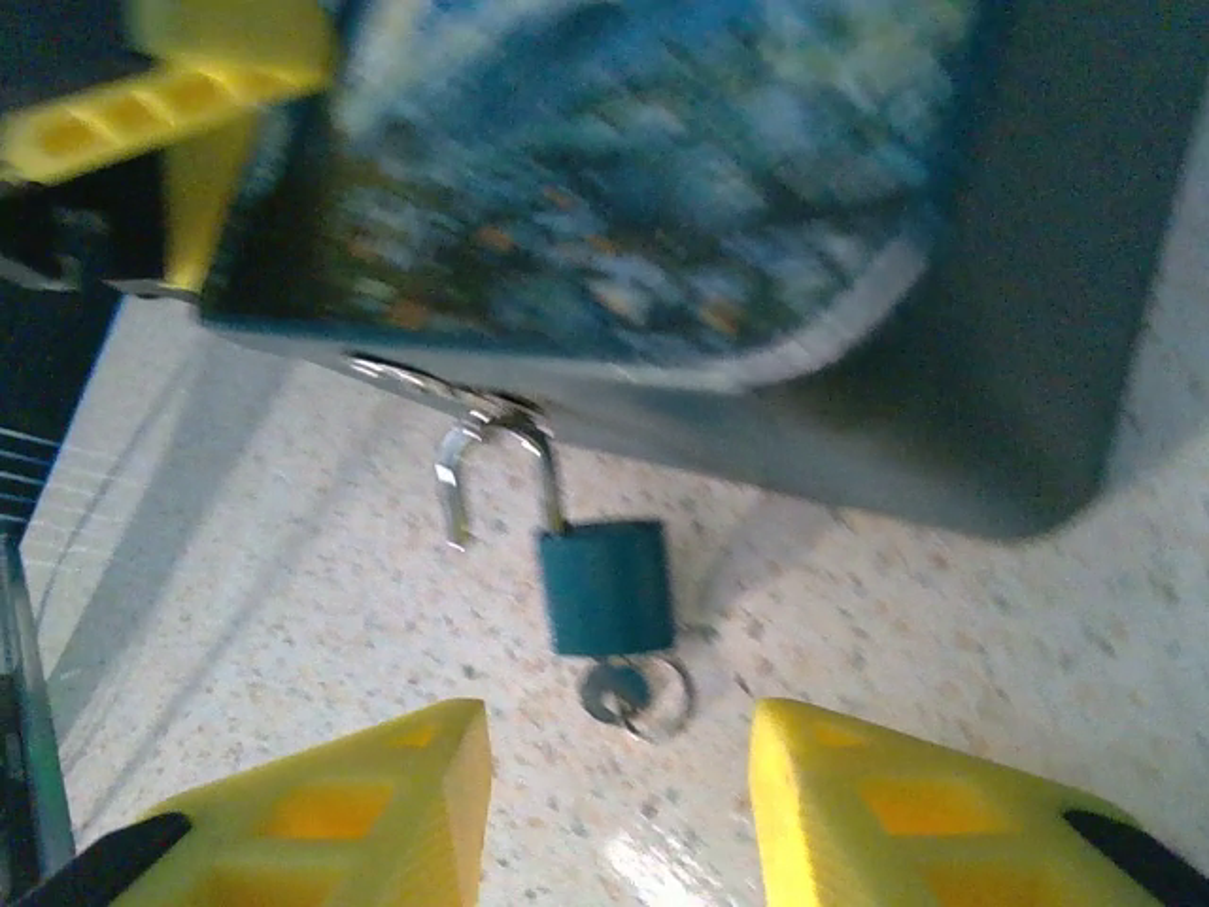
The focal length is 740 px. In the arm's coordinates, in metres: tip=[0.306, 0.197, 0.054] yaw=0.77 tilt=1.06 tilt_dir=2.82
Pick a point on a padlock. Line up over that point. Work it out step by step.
Padlock: pixel (605, 586)
Spot straight below the gripper: (787, 749)
Error right in the image ≈ -0.022 m
Error up in the image ≈ 0.028 m
Image right, in the arm's axes = (cos(yaw), sin(yaw)) = (cos(0.77), sin(0.77)) = (0.718, 0.696)
Image up, in the arm's axes = (-sin(yaw), cos(yaw)) = (-0.696, 0.718)
Move = error right × image right + error up × image up = -0.022 × (0.718, 0.696) + 0.028 × (-0.696, 0.718) = (-0.035, 0.005) m
Target = tip + move = (0.306, 0.197) + (-0.035, 0.005) = (0.271, 0.202) m
Distance to move = √((-0.035)² + 0.005²) = 0.035 m
Lined up to begin with (within 0.02 m)? 0.035 ≥ 0.02, so no
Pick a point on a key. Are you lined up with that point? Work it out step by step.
Key: pixel (633, 698)
Spot straight below the gripper: (787, 749)
Error right in the image ≈ -0.033 m
Error up in the image ≈ 0.011 m
Image right, in the arm's axes = (cos(yaw), sin(yaw)) = (cos(0.77), sin(0.77)) = (0.718, 0.696)
Image up, in the arm's axes = (-sin(yaw), cos(yaw)) = (-0.696, 0.718)
Move = error right × image right + error up × image up = -0.033 × (0.718, 0.696) + 0.011 × (-0.696, 0.718) = (-0.031, -0.015) m
Target = tip + move = (0.306, 0.197) + (-0.031, -0.015) = (0.275, 0.182) m
Distance to move = √((-0.031)² + (-0.015)²) = 0.034 m
Lined up (within 0.02 m)? 0.034 ≥ 0.02, so no
